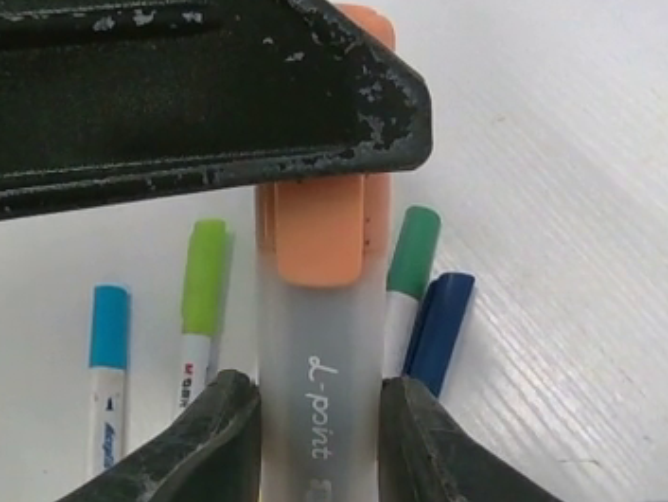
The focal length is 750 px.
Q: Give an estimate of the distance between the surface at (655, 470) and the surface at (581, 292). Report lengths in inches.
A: about 2.3 in
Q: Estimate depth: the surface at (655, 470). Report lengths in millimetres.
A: about 215 mm
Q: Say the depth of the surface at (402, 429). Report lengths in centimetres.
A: about 11.1 cm
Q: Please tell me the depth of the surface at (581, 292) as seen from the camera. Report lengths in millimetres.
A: about 236 mm
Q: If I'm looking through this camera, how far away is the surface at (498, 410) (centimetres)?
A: about 23.1 cm
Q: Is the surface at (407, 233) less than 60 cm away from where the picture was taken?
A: yes
